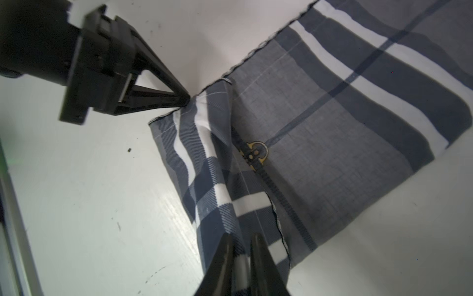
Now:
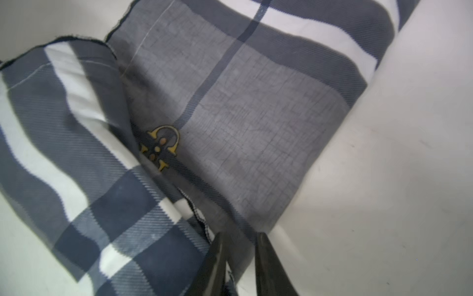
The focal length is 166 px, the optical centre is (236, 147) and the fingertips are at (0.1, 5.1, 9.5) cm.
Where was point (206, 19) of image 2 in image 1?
[306, 72]
